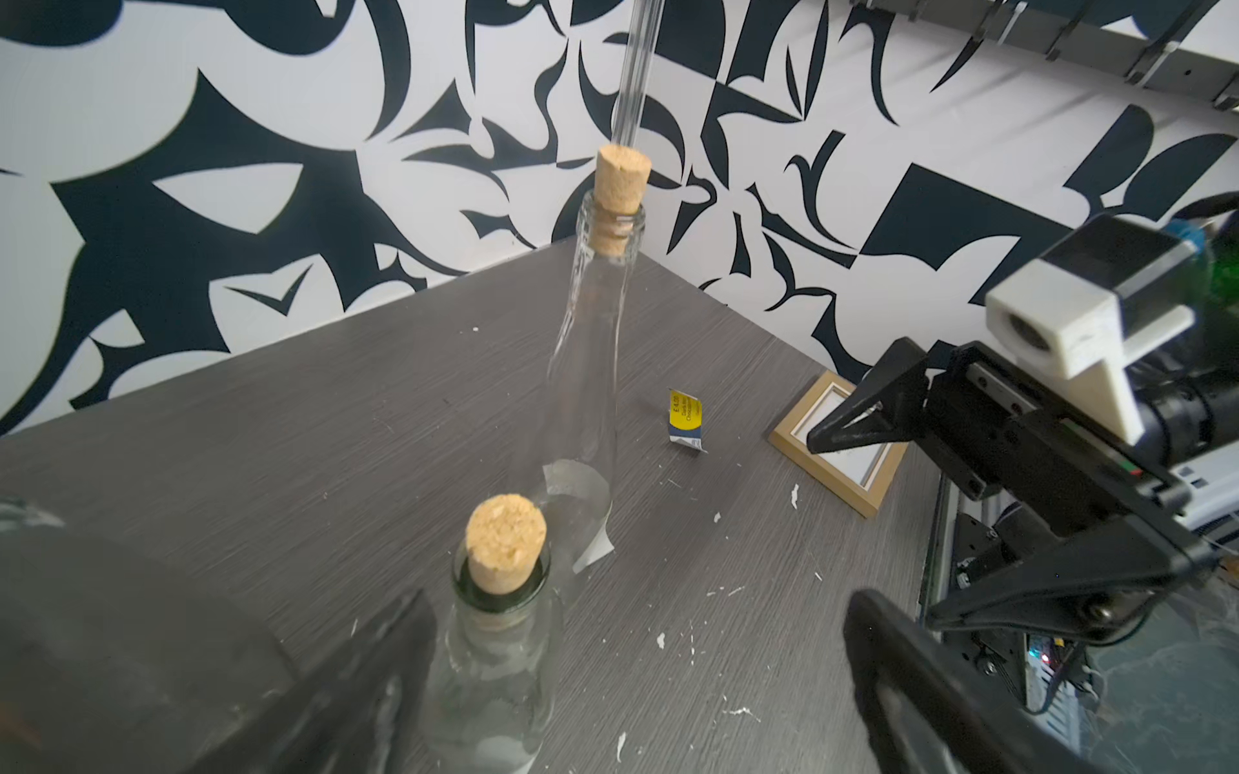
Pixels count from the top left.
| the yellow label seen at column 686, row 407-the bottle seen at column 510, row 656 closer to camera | bottle |
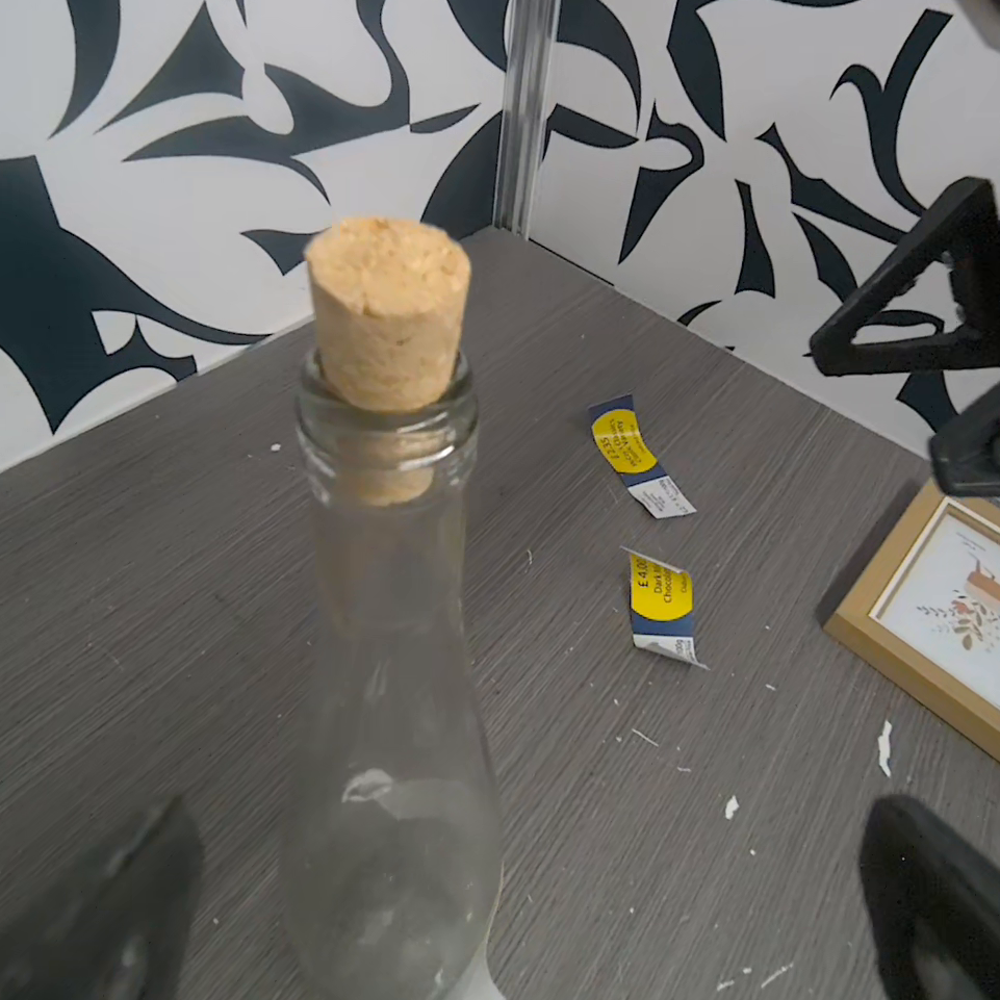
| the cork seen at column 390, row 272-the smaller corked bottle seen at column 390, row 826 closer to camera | cork |
